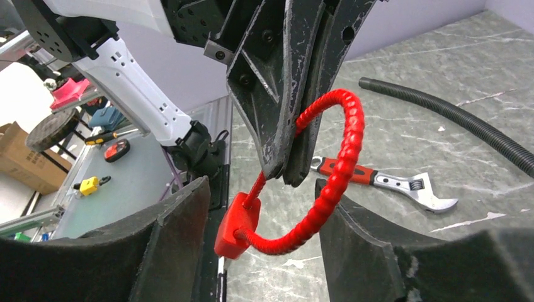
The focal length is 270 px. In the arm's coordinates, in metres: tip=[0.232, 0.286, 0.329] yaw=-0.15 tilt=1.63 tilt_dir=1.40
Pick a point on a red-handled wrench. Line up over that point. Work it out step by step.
Red-handled wrench: pixel (414, 187)
Spot straight below the gripper: below the image
Error right in the image ~ 0.142 m
Error up in the image ~ 0.169 m
Image right, in the arm's axes = (cos(yaw), sin(yaw)) = (cos(-0.15), sin(-0.15)) = (0.989, -0.149)
Image up, in the arm's axes = (-sin(yaw), cos(yaw)) = (0.149, 0.989)
Move = error right * image right + error up * image up = 0.142 * (0.989, -0.149) + 0.169 * (0.149, 0.989) = (0.166, 0.146) m
Goal = tip + move = (0.232, 0.286) + (0.166, 0.146) = (0.398, 0.432) m
Distance to move = sqrt(0.166**2 + 0.146**2) = 0.221 m
Lined up to begin with (within 0.02 m)? 0.221 >= 0.02, so no
